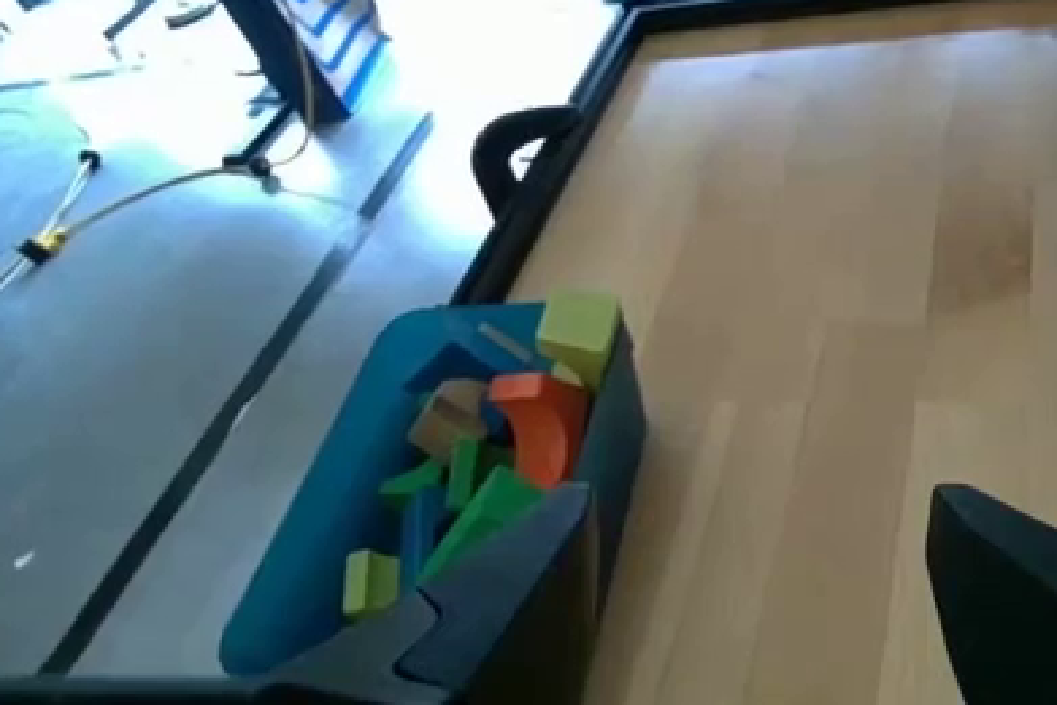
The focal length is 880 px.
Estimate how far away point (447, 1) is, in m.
3.209
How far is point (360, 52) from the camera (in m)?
2.924
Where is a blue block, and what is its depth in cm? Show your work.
Position in the image: (423, 517)
Endpoints: (400, 579), (435, 486)
Span in pixels = sqrt((435 - 400)^2 + (579 - 486)^2) = 99 px
Physical span ≈ 4.3 cm
Distance = focal length * physical span / span in pixels = 880 * 4.3 / 99 = 38.2 cm
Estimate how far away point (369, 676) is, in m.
0.060
